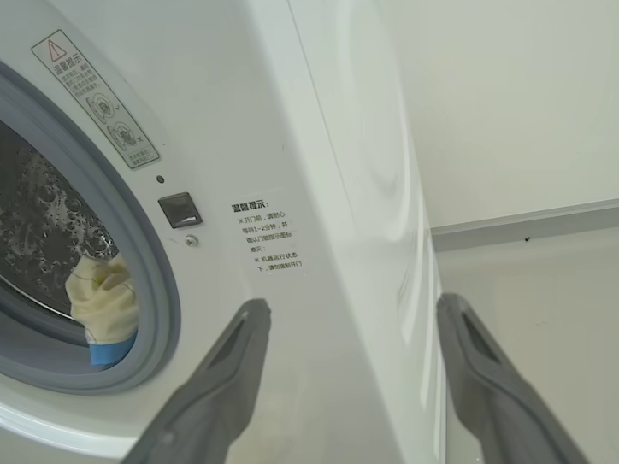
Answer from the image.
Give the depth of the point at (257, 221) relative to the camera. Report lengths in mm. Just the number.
246
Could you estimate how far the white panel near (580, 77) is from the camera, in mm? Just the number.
694
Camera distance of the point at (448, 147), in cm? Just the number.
80.1
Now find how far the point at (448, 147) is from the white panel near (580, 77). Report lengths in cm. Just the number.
25.1
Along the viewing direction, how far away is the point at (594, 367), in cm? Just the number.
59.7
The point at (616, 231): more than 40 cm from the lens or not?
yes
